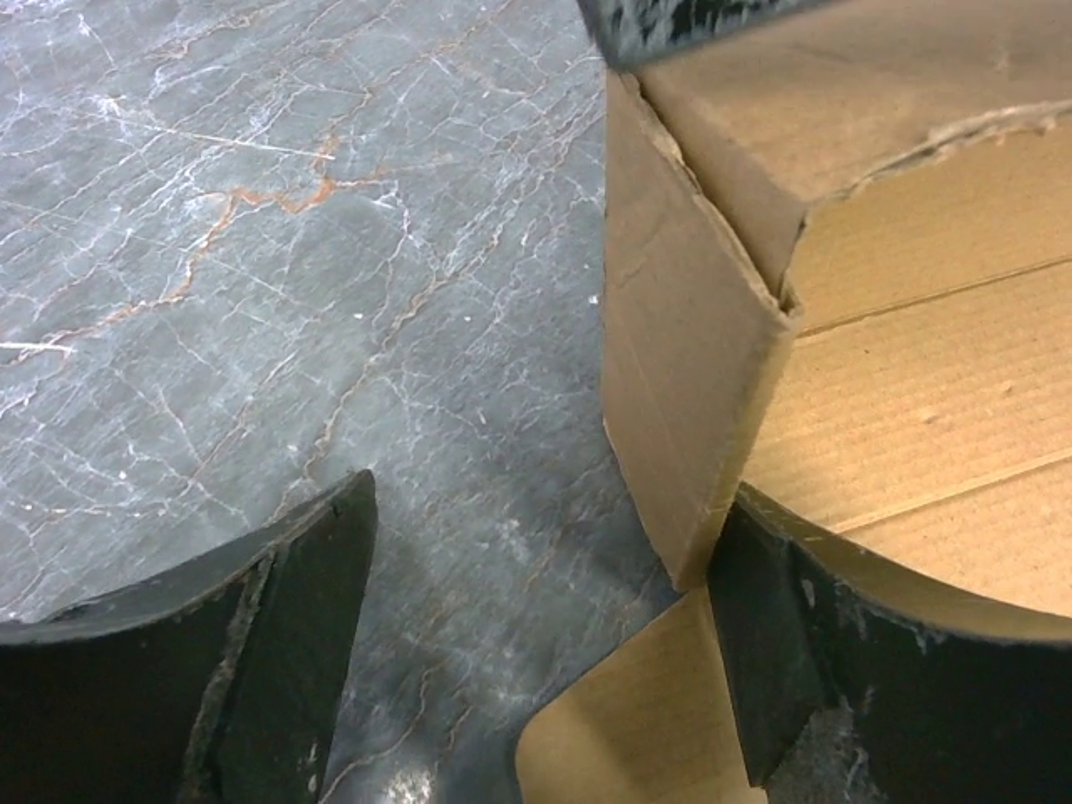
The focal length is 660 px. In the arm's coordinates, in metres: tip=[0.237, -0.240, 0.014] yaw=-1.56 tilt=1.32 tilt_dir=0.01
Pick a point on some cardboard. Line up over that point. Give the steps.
Cardboard: pixel (840, 325)
Spot straight below the gripper: (536, 496)
Gap right in the picture ≈ 0.077 m
Gap up in the picture ≈ 0.042 m
Picture right, in the arm's axes = (cos(yaw), sin(yaw)) = (cos(-1.56), sin(-1.56)) = (0.011, -1.000)
Picture up, in the arm's axes = (-sin(yaw), cos(yaw)) = (1.000, 0.011)
Move = gap right * picture right + gap up * picture up = 0.077 * (0.011, -1.000) + 0.042 * (1.000, 0.011) = (0.043, -0.077) m
Target = tip + move = (0.237, -0.240) + (0.043, -0.077) = (0.280, -0.317) m
Distance to move = sqrt(0.043^2 + (-0.077)^2) = 0.088 m
Lined up already (within 0.02 m)? 0.088 >= 0.02, so no
